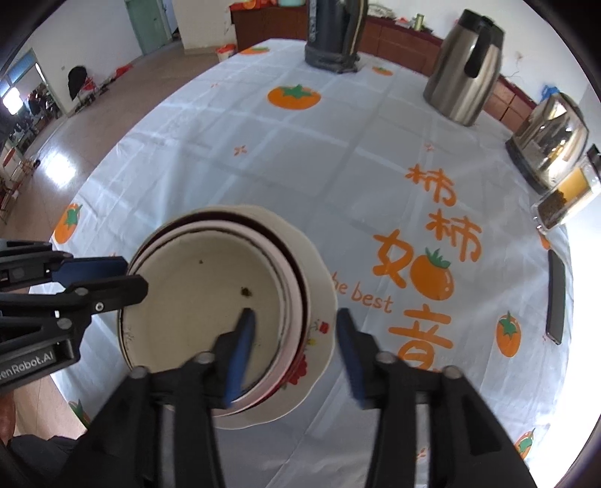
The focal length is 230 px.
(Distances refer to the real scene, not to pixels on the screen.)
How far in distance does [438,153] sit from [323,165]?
191mm

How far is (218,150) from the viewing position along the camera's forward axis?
0.27 meters

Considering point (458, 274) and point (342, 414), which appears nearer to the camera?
point (342, 414)

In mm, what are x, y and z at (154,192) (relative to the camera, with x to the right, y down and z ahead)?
(-184, -85, 254)

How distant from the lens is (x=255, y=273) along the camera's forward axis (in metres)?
0.14

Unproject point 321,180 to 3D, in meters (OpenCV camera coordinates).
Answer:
(0.031, -0.087, 0.251)

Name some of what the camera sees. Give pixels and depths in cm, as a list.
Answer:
- stacked bowls (203, 300): 14.8 cm
- tablecloth (338, 158): 26.4 cm
- flowered plate (319, 300): 16.3 cm

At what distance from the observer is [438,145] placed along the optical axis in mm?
282

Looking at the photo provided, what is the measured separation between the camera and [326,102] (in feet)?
1.03

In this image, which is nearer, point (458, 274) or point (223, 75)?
point (458, 274)

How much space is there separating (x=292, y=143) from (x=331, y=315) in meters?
0.23

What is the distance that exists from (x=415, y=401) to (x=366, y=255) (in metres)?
0.17

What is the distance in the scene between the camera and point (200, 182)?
255 millimetres

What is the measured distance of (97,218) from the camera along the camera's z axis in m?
0.24

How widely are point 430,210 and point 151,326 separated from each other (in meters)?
0.30

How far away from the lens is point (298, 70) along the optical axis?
36.7cm

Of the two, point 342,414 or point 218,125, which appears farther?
point 218,125

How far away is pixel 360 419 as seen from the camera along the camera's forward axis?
0.16 meters
